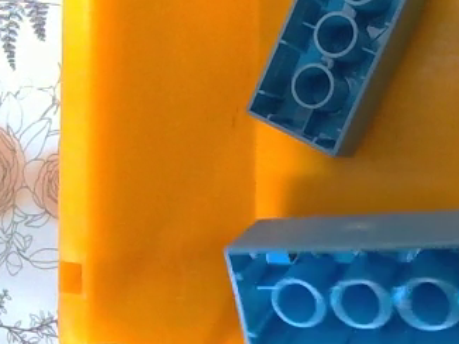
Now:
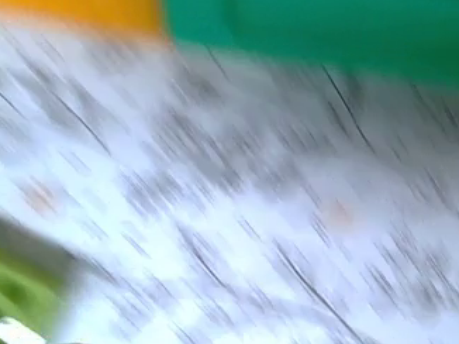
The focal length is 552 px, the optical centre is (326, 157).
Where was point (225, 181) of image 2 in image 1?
out of view
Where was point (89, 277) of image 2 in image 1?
out of view
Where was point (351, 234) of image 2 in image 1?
out of view
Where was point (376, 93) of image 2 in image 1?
out of view
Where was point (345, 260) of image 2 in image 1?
out of view
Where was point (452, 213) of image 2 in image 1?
out of view
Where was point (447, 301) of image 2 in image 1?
out of view
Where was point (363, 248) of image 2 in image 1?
out of view
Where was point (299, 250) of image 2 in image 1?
out of view
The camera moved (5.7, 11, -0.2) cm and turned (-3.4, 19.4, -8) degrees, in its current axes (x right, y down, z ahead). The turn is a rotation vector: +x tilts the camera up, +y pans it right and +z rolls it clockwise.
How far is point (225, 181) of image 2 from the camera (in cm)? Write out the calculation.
Match in image 1: out of view, so can't triangulate
Depth ≈ 18.1 cm
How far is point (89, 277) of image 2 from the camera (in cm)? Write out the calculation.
Match in image 1: out of view, so can't triangulate
Depth ≈ 18.2 cm
